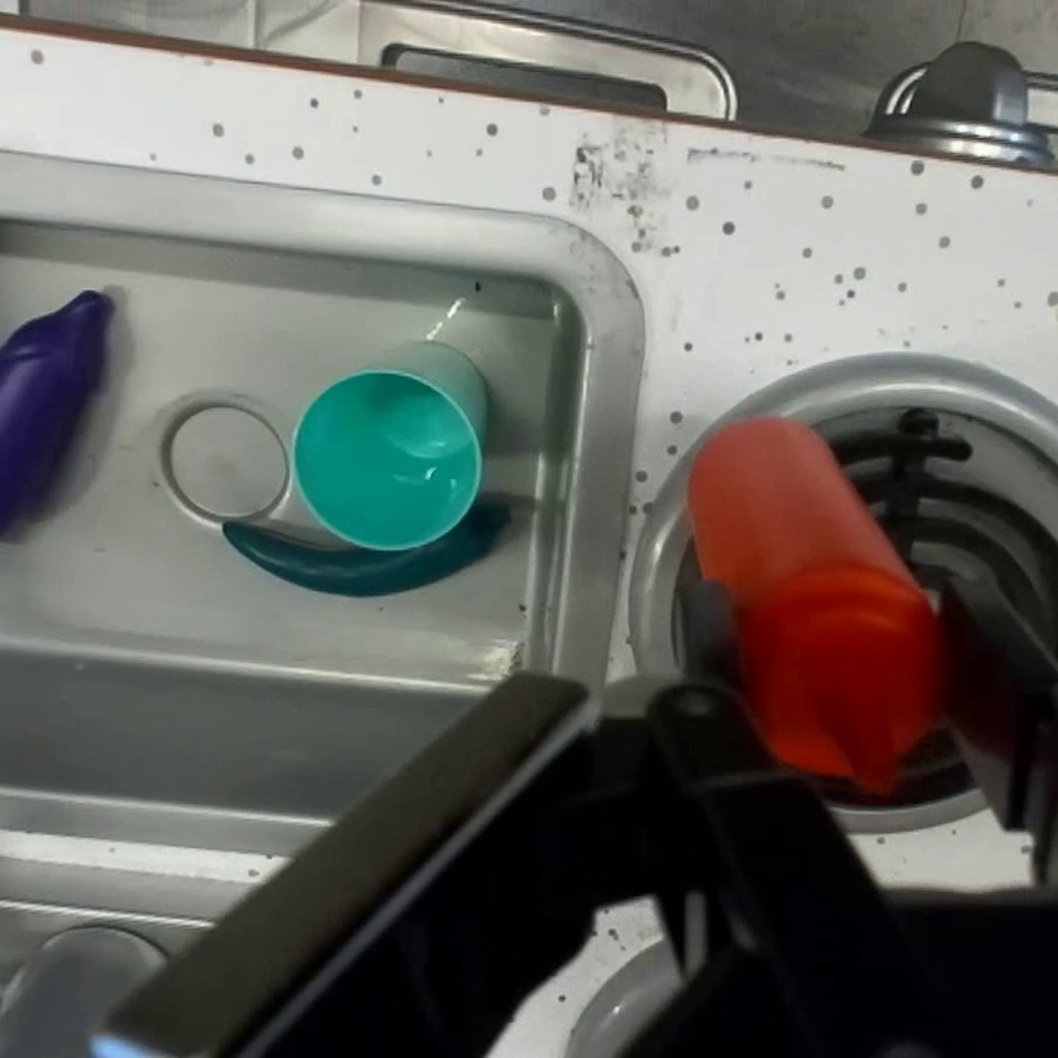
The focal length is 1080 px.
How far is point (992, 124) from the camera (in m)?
0.28
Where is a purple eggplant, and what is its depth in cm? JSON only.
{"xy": [12, 419], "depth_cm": 32.5}
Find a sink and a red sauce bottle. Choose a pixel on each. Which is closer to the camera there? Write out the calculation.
Sink: at (606, 397), depth ≈ 26.8 cm
Red sauce bottle: at (778, 507), depth ≈ 18.1 cm
Comparison: 18.1 < 26.8
Answer: red sauce bottle
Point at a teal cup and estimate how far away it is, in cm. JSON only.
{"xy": [393, 447], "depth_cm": 29.2}
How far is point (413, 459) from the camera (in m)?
0.29
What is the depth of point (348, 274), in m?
0.33
